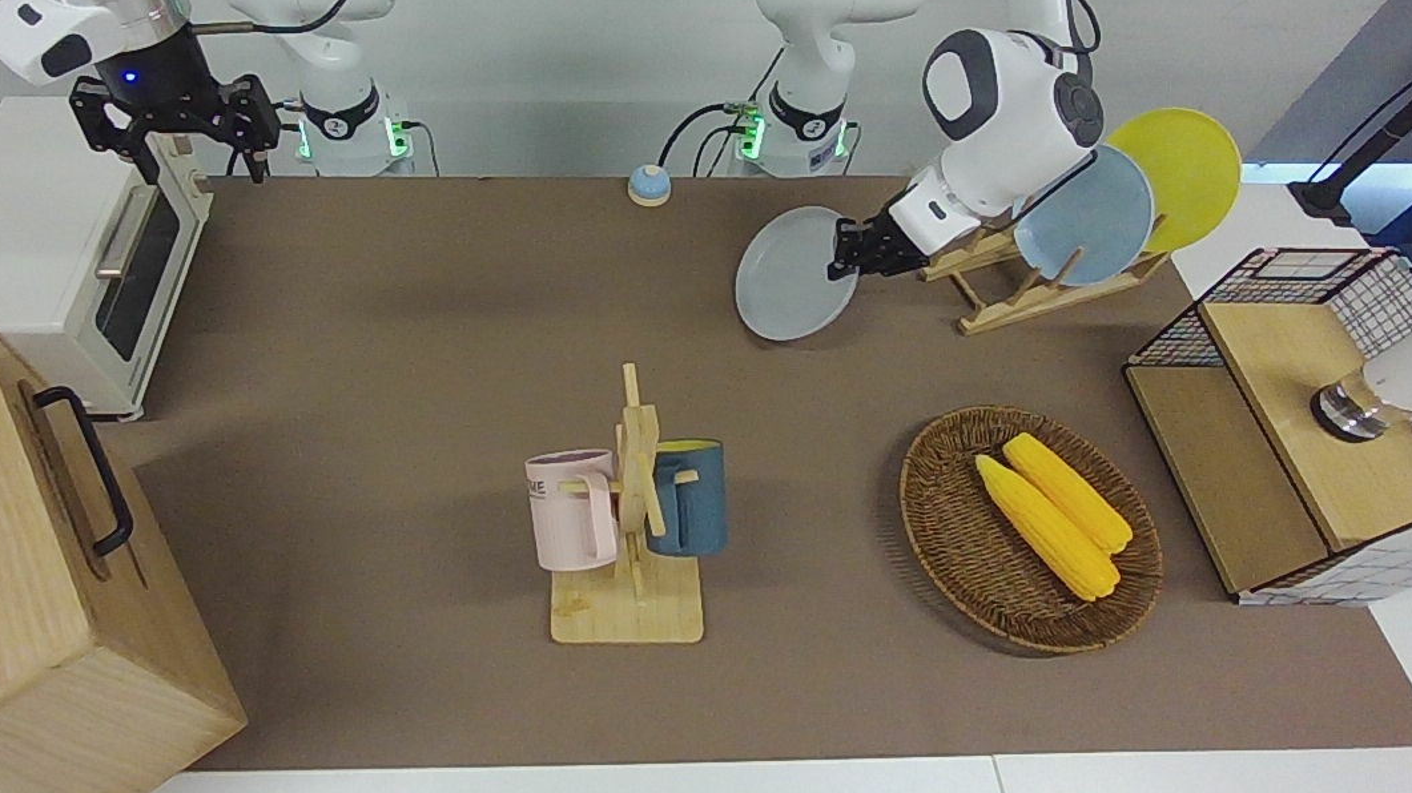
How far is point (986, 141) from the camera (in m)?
0.792
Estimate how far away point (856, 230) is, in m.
0.951
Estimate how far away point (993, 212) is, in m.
0.837
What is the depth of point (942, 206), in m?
0.843
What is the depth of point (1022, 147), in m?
0.763
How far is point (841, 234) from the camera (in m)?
0.954
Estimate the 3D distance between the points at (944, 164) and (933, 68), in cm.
9.8
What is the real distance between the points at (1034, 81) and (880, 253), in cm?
25.6
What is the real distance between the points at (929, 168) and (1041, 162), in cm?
11.7
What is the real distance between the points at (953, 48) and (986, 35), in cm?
3.2
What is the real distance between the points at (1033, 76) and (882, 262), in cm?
27.8
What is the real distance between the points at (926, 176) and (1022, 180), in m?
0.094
